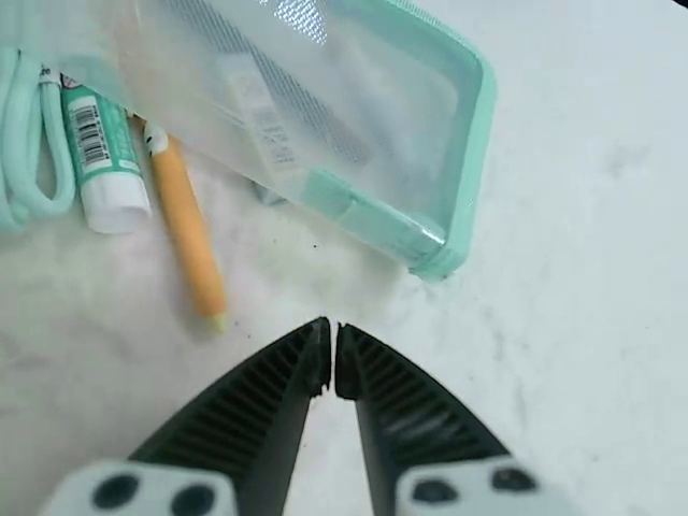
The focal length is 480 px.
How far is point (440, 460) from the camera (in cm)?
8.2
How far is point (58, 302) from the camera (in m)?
0.148
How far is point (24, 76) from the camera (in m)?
0.145
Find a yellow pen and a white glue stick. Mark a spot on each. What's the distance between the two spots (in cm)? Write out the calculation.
Yellow pen: pixel (188, 238), depth ≈ 16.3 cm
White glue stick: pixel (102, 160), depth ≈ 15.2 cm
Offset across the image ≈ 3.3 cm
Depth offset = 16.3 - 15.2 = 1.1 cm
Total distance = √(offset across the image² + depth offset²) = √(3.3² + 1.1²) = 3.5 cm
